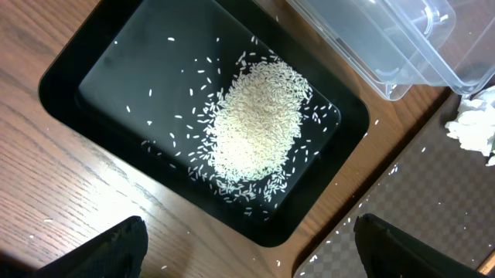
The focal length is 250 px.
With respect to the gripper tips, the lateral displacement of the black tray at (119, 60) is 0.127 m to the left.
The distance between the lens and the black tray is 0.244 m.
